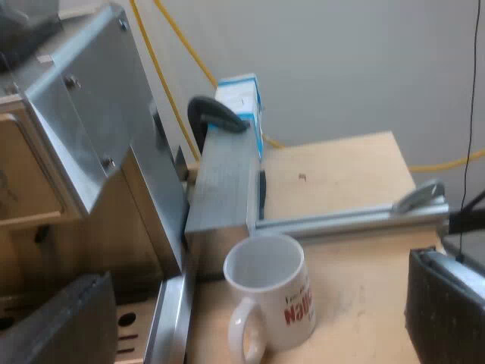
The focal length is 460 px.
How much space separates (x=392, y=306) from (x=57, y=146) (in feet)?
1.19

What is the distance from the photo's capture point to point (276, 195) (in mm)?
699

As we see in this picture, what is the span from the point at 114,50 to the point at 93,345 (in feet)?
1.28

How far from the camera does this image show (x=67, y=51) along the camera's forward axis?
349 mm

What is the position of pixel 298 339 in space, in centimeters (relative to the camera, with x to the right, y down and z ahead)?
(5.0, 15.0, 46.7)

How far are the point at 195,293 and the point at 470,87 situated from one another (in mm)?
967

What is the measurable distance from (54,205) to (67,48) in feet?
0.39

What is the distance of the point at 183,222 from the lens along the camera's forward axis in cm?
55.8

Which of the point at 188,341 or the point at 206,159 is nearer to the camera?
the point at 188,341

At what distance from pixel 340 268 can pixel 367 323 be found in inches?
3.31

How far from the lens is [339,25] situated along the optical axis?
1.11 meters

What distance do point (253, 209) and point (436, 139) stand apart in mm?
865

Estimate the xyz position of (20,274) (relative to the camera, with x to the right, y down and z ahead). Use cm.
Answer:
(-26.2, 9.7, 53.3)

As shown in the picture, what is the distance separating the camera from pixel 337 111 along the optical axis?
1248 mm

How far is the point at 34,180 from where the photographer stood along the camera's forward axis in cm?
32.8

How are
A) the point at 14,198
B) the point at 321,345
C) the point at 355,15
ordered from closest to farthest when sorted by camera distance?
1. the point at 14,198
2. the point at 321,345
3. the point at 355,15

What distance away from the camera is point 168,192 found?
52.7 cm

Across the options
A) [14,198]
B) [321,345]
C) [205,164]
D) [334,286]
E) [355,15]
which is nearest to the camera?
[14,198]

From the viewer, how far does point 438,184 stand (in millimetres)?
571

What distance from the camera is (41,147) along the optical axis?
1.024 feet

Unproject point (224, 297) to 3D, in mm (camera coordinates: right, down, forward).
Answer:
(-30, 127, 550)

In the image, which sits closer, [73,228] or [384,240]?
[73,228]

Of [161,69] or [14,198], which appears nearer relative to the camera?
[14,198]
